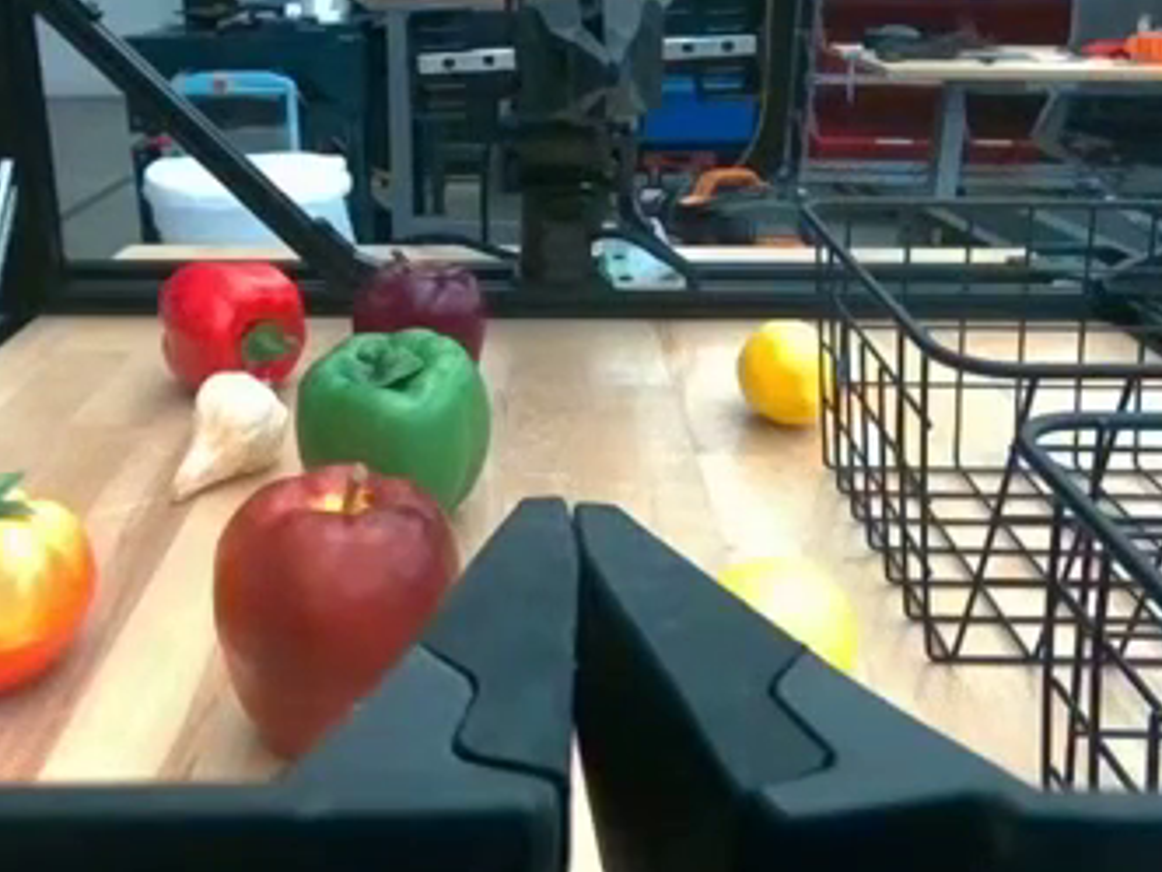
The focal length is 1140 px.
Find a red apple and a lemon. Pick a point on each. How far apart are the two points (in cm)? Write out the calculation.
Red apple: pixel (337, 551), depth ≈ 32.4 cm
Lemon: pixel (782, 586), depth ≈ 35.7 cm
Difference in the image plane ≈ 13.7 cm
Depth difference = 35.7 - 32.4 = 3.3 cm
Total distance = √(difference in the image plane² + depth difference²) = √(13.7² + 3.3²) = 14.1 cm
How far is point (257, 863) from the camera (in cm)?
3.5
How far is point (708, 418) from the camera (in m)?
0.603
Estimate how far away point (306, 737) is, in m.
0.334
